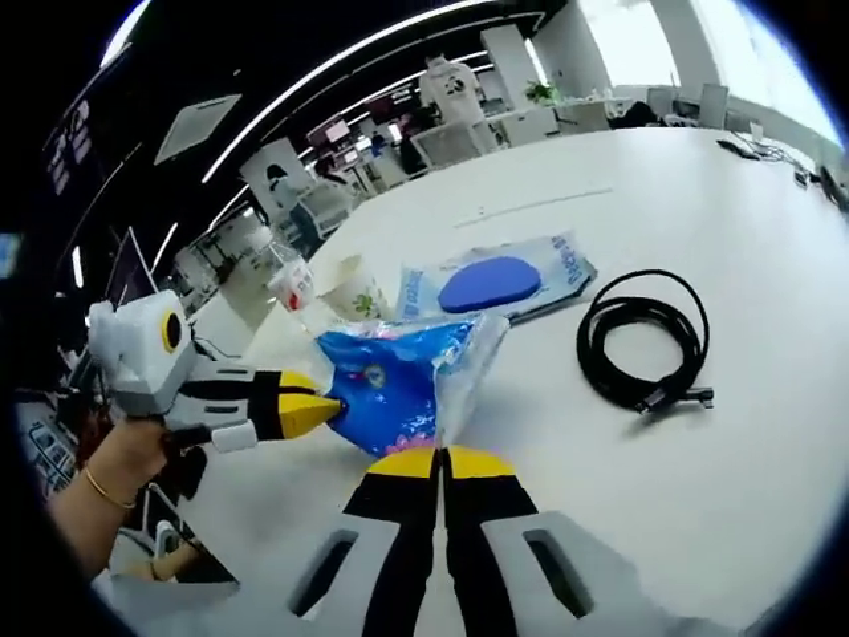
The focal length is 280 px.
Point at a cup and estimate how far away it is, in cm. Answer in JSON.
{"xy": [354, 297], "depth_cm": 29.8}
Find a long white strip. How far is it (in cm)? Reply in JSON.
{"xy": [263, 113], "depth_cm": 280.4}
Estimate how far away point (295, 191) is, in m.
2.69
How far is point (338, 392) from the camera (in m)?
0.20
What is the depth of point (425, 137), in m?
1.60
